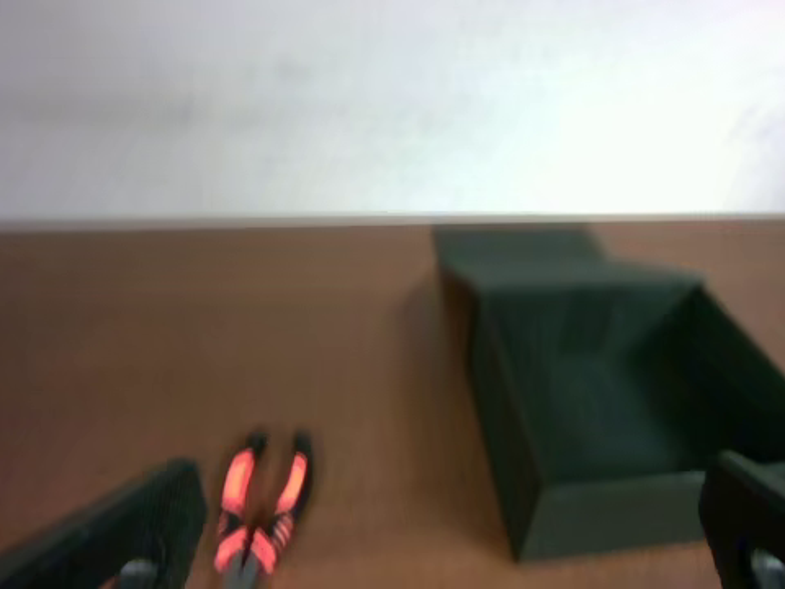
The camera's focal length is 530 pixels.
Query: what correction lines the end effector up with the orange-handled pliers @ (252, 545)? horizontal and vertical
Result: I'd say 115 mm left and 188 mm down.
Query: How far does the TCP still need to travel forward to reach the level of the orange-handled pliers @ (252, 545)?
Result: It's 136 mm.
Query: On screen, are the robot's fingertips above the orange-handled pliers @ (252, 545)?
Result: Yes.
